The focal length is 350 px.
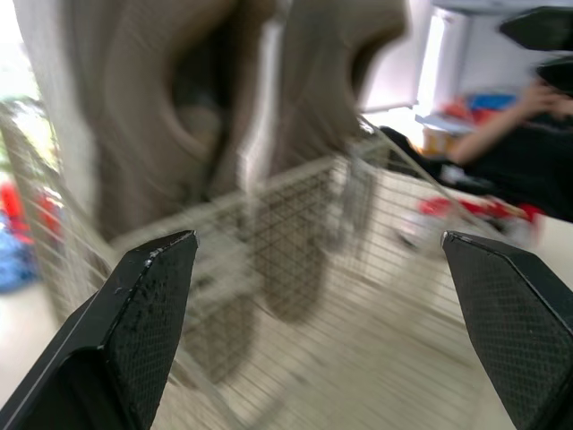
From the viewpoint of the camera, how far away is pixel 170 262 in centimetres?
8.1

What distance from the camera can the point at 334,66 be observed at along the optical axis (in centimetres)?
20.1

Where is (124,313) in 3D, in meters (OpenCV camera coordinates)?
(-0.028, 0.017, 0.060)

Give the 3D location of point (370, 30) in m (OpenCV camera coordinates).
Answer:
(0.046, -0.103, 0.198)

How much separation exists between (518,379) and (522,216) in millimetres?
554

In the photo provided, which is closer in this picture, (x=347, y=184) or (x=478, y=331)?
(x=478, y=331)

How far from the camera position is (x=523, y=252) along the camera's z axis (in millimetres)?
76

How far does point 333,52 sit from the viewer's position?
0.656 ft

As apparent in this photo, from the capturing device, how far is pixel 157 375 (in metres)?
0.072

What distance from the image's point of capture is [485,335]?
0.079 meters

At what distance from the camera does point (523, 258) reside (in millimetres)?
74

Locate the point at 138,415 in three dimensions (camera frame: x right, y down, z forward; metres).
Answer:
(-0.028, 0.037, 0.064)

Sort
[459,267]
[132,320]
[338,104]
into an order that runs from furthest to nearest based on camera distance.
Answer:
1. [338,104]
2. [459,267]
3. [132,320]

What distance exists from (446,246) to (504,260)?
0.028 m

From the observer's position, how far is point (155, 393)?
0.071m

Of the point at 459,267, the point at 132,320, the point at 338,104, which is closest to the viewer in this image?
the point at 132,320

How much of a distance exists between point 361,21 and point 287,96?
60 mm

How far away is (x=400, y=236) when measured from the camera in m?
0.516

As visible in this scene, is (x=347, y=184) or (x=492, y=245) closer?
(x=492, y=245)

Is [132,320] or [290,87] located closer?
[132,320]

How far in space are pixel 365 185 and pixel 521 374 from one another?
0.185 meters

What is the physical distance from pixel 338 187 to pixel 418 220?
1.020 feet
